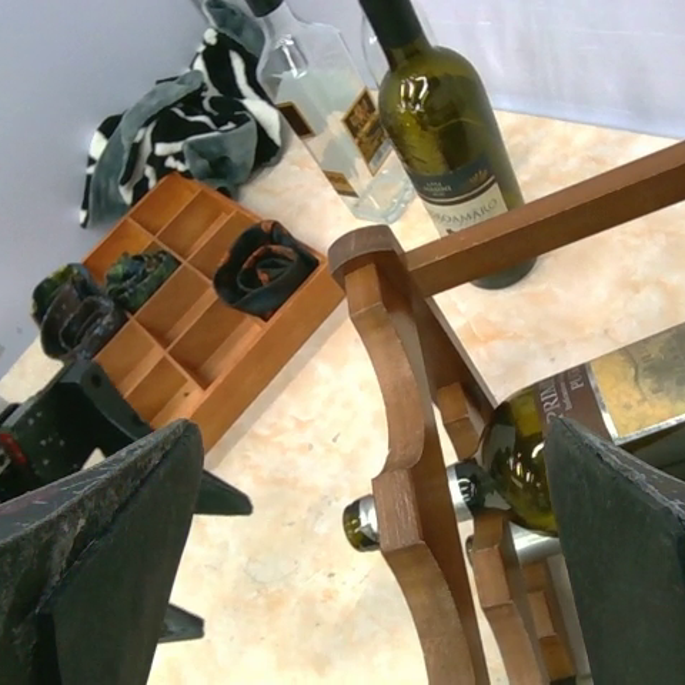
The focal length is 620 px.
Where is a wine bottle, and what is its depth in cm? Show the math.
Position in the image: (437, 114)
Opposite edges: (383, 126), (482, 86)
Apparent span = sqrt((482 - 383)**2 + (126 - 86)**2) = 107 px
True span ~ 7.2 cm
Depth = focal length * true span / apparent span = 620 * 7.2 / 107 = 41.7 cm
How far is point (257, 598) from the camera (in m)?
0.493
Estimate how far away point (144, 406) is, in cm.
62.8
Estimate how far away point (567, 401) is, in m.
0.271
